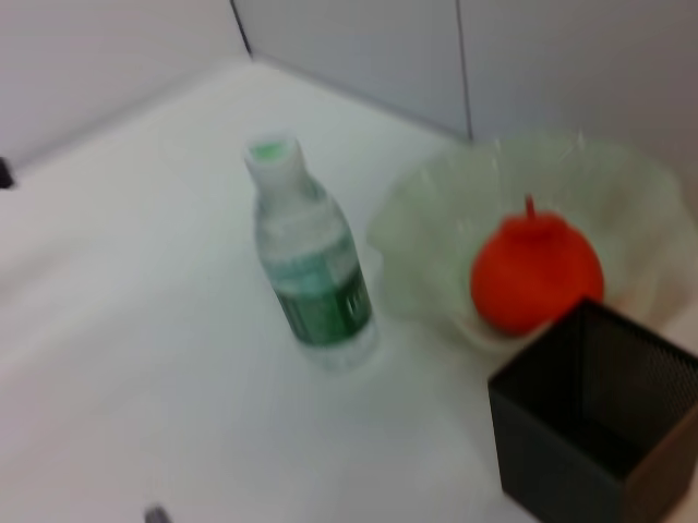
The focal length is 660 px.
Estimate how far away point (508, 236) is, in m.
0.431
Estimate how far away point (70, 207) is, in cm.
70.2
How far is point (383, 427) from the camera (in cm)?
42.2
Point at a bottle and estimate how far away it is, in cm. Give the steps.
Position in the image: (307, 251)
Opposite edges: (266, 271), (350, 233)
Span in the image = √((350 - 266)² + (271 - 233)²) = 92 px
Physical span ≈ 5.7 cm
Depth = focal length × physical span / span in the image = 660 × 5.7 / 92 = 40.9 cm
